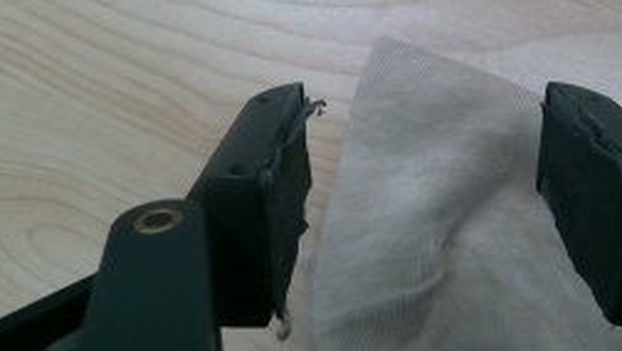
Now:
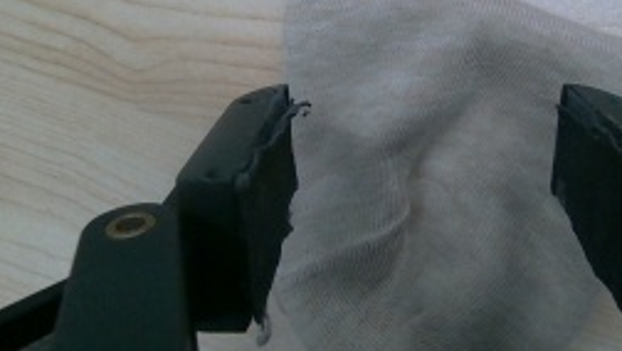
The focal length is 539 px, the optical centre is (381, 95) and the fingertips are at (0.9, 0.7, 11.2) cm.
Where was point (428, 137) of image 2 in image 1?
[464, 209]
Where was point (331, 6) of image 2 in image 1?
[395, 88]
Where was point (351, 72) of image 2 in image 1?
[406, 145]
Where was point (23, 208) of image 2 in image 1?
[87, 241]
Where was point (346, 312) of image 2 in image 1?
out of view
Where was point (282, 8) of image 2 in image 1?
[348, 89]
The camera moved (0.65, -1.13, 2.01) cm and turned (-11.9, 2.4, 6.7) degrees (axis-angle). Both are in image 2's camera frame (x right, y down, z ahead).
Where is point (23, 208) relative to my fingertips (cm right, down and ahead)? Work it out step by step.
Same point in image 1: (87, 241)
Lens distortion: small
Without the rotation = (87, 241) rotated by (11.9, -2.4, -6.7) degrees = (82, 161)
Shift in x = 82 - 23 = 59 px
Pixels from centre = 82 - 381 = -299 px
Depth = (focal length * move right - pixels from centre * move ahead) / shift = (539 * 0.65 - (-299) * 2.01) / 59 = (350.35 - (-600.99)) / 59 = 951.34 / 59 = 16.1 cm
Right of the camera = (x - centre x) * depth / focal length = (23 - 381) * 16.1 / 539 = -10.7 cm
Down from the camera = (y - centre y) * depth / focal length = (208 - 95) * 16.1 / 539 = 3.4 cm
Offset = (right, down, depth) - fingertips = (-10.7, 3.4, 16.1) - (0.9, 0.7, 11.2) = (-11.6, 2.7, 4.9) cm
Would the fingertips close on that exact spot? no
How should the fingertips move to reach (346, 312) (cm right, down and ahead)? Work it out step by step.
Same point in image 1: out of view, so can't triangulate
Depth: about 13.4 cm
Right of the camera = (x - centre x) * depth / focal length = (346 - 381) * 13.4 / 539 = -0.9 cm
Down from the camera = (y - centre y) * depth / focal length = (312 - 95) * 13.4 / 539 = 5.4 cm
Offset = (right, down, depth) - fingertips = (-0.9, 5.4, 13.4) - (0.9, 0.7, 11.2) = (-1.8, 4.7, 2.2) cm
Would the fingertips close on that exact spot? no
